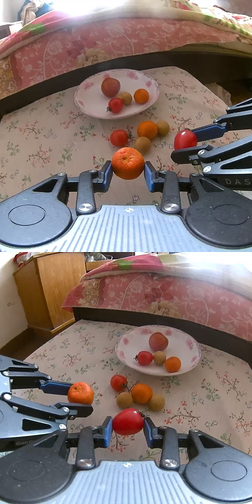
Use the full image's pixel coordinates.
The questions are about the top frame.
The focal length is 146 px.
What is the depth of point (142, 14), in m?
0.316
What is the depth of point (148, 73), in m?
0.397
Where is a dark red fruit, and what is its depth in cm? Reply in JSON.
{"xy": [110, 87], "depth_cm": 29.9}
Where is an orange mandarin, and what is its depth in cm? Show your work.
Position in the image: (127, 163)
Endpoints: (111, 163), (144, 163)
Size in pixels = 144 - 111 = 33 px
True size ≈ 3.3 cm
Depth = focal length × true size / size in pixels = 146 × 3.3 / 33 = 14.6 cm
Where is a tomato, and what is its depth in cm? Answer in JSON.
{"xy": [115, 105], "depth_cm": 27.0}
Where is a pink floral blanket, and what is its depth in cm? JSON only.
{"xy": [90, 48], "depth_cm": 32.0}
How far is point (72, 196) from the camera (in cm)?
18.4
